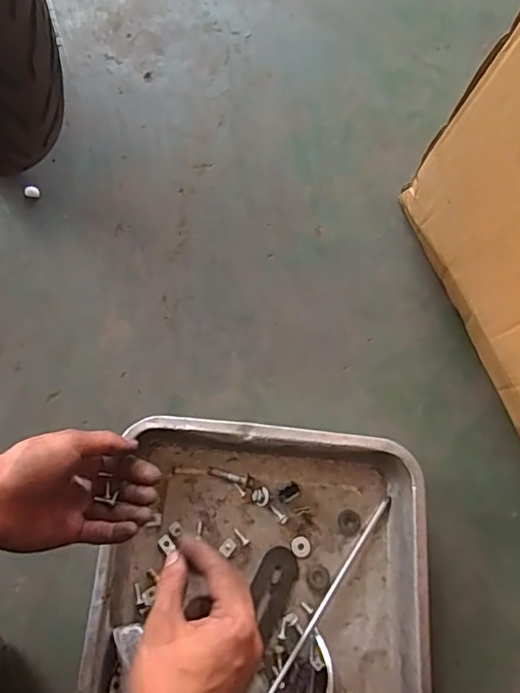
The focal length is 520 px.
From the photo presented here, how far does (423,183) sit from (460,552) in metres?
0.388

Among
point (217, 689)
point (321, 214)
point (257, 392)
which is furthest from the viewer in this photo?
point (321, 214)

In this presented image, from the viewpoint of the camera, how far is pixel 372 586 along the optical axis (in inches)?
21.09

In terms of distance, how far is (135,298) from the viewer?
58.9 cm

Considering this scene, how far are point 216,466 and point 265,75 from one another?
1.661ft

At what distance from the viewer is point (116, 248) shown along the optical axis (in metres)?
0.601

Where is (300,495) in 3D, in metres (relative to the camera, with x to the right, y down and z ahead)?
(0.039, 0.145, 0.546)

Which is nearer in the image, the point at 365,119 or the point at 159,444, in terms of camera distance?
the point at 159,444

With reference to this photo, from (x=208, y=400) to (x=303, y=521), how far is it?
0.152 metres

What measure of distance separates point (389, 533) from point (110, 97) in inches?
24.01

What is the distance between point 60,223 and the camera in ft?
1.968

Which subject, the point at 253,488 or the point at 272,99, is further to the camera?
the point at 272,99

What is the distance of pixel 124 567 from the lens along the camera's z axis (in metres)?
0.517

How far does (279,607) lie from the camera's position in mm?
525

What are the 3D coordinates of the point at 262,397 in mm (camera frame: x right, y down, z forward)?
(1, 52, 575)

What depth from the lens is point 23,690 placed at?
0.475m

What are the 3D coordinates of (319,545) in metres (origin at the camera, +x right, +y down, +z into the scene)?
(0.057, 0.191, 0.543)

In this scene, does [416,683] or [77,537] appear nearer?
[77,537]

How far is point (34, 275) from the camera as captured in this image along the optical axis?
22.88 inches

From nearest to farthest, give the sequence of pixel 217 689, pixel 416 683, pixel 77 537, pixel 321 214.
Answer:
pixel 217 689 → pixel 77 537 → pixel 416 683 → pixel 321 214

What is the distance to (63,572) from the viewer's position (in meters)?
0.520

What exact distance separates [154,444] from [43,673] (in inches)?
8.45

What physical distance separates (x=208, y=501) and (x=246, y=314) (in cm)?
20.0
